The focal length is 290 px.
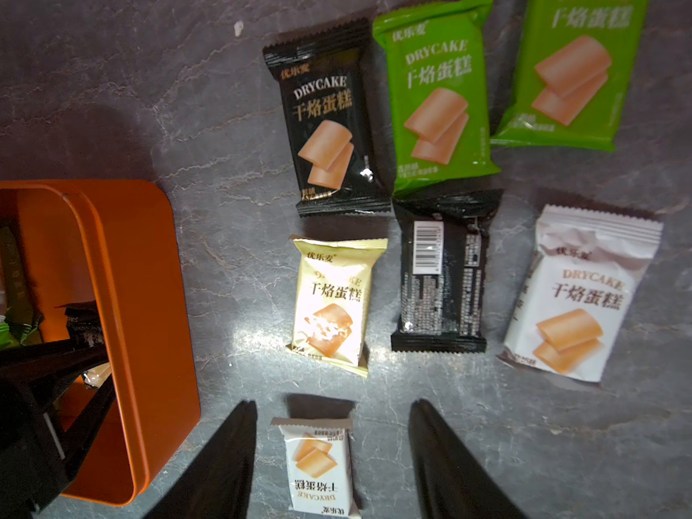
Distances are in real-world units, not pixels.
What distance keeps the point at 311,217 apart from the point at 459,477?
0.139 m

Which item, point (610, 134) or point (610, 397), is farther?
point (610, 397)

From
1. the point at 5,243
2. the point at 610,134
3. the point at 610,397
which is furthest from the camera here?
the point at 5,243

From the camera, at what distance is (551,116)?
0.136m

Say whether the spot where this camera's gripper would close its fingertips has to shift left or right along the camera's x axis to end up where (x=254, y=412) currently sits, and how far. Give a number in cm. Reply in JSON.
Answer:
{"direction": "left", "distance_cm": 2.4}

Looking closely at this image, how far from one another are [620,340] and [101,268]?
279 mm

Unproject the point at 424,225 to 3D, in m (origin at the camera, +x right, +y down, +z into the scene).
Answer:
(0.040, -0.017, 0.155)

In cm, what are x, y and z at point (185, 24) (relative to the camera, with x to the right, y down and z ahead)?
(-9.3, -12.7, 16.1)

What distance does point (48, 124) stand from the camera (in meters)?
0.187

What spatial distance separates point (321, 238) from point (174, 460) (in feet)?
0.729

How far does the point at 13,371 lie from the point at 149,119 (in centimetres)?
14.6

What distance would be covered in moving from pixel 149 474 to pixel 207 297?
0.104 metres

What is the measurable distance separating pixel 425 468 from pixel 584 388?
0.135 meters

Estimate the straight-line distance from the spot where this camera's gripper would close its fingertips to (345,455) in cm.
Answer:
12.6

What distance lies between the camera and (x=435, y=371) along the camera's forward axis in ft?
0.622

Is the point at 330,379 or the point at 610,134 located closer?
the point at 610,134

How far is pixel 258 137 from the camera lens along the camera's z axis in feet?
0.559

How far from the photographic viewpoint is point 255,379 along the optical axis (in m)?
0.210

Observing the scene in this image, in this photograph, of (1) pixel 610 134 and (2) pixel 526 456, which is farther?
(2) pixel 526 456

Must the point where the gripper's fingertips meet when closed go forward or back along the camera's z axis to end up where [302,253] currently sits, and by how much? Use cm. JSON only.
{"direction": "forward", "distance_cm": 7.2}

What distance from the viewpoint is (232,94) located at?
0.167 m

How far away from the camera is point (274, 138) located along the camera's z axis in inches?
6.66

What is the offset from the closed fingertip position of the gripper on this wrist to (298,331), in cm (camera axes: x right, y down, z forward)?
(-2.5, -0.8, 8.3)

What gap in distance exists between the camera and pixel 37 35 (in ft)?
0.569

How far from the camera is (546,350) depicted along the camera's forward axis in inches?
6.28

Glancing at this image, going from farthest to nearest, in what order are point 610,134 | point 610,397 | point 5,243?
point 5,243 → point 610,397 → point 610,134

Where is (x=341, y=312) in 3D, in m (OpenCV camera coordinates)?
(-0.003, 0.029, 0.173)
